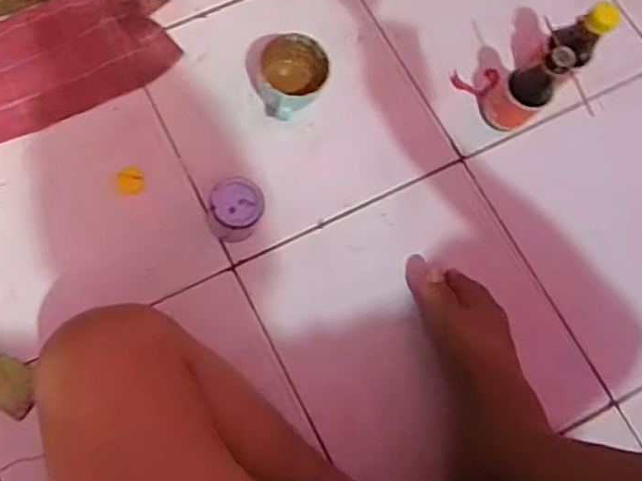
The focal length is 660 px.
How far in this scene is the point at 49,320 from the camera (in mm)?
663

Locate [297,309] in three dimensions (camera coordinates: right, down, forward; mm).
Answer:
(-29, 74, 737)

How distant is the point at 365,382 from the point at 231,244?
20.2cm

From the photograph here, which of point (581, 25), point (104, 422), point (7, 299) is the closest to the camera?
point (104, 422)

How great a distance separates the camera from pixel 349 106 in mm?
789

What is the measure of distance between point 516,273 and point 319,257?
0.725ft

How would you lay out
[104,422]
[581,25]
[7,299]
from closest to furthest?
1. [104,422]
2. [7,299]
3. [581,25]

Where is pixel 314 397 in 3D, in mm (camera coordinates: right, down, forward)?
(-11, 162, 713)

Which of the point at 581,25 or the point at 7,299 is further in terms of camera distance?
the point at 581,25

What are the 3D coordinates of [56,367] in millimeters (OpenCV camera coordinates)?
(-210, 101, 502)

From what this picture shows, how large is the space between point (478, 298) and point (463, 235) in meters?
0.09

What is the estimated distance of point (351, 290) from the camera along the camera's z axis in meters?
0.76

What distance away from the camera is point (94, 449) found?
19.97 inches

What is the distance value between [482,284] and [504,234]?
66 millimetres

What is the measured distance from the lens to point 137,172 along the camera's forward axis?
721 millimetres

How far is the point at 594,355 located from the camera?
2.609 ft

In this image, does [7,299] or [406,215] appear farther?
[406,215]

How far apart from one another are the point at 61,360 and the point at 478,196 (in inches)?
20.00

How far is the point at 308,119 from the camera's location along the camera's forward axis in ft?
2.53

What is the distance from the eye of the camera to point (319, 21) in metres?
0.81

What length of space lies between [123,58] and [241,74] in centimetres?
14.2

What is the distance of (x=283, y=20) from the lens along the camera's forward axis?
79.9 centimetres

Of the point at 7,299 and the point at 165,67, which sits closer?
the point at 7,299
